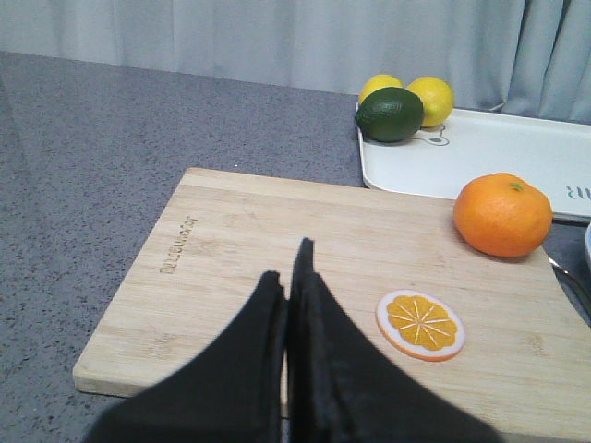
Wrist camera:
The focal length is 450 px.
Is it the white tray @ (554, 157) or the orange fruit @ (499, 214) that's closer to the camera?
The orange fruit
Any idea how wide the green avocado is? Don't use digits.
Eight centimetres
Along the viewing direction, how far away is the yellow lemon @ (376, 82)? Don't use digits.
Sixty-two centimetres
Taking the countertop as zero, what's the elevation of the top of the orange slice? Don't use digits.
Two centimetres
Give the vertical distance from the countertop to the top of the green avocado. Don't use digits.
Six centimetres
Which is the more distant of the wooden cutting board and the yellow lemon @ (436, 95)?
The yellow lemon
